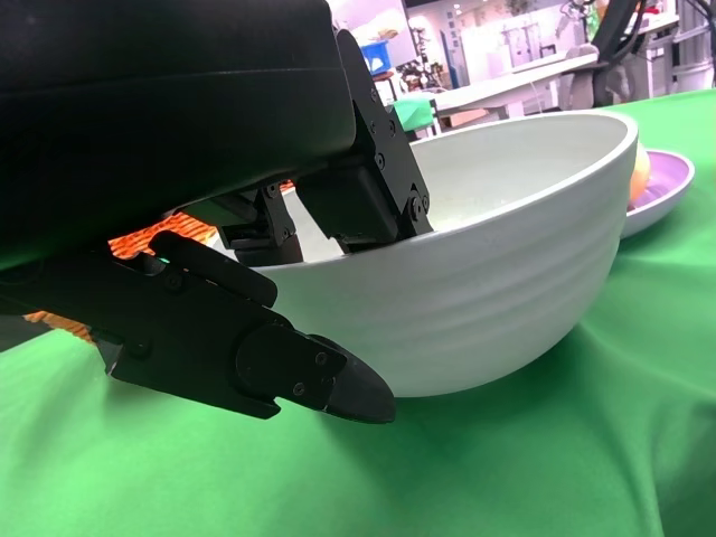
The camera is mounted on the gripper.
The surface at column 696, row 406 sits deeper in the scene than the bowl @ column 503, row 280, by 3.1 cm.
The estimated depth of the surface at column 651, row 20 from the camera is 239.7 cm.
Seen from the camera, the surface at column 171, row 408 lies further off than the surface at column 219, row 154 by about 20.5 cm.
The surface at column 601, row 119 lies at roughly 19.0 cm from the camera.
The estimated distance from the surface at column 398, row 346 to the bowl @ column 503, row 280 is 3.9 cm.
The camera is separated from the surface at column 398, row 346 by 14.1 cm.
